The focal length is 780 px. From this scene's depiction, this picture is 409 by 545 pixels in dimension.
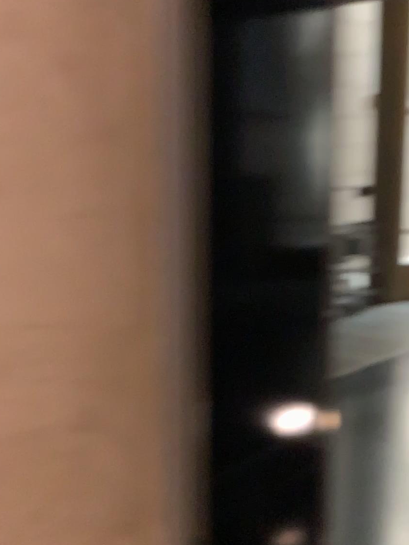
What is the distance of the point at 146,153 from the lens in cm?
75

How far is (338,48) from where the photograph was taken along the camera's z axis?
101 centimetres

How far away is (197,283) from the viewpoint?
787mm

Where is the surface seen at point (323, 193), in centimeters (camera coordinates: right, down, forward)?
(16, -10, 102)

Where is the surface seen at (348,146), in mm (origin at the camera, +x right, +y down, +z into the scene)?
(194, -169, 1046)

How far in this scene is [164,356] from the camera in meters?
0.79

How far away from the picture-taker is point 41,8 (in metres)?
0.66

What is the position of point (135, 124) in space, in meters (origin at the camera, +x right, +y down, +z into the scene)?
(-0.06, -0.14, 0.74)

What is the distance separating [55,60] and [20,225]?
0.48ft

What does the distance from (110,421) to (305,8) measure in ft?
1.85

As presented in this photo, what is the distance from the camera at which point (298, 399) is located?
103cm

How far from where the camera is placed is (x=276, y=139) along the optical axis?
0.97 meters

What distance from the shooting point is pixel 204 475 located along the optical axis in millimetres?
837

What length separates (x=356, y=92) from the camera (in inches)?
41.2

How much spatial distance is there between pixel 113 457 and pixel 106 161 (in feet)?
0.94
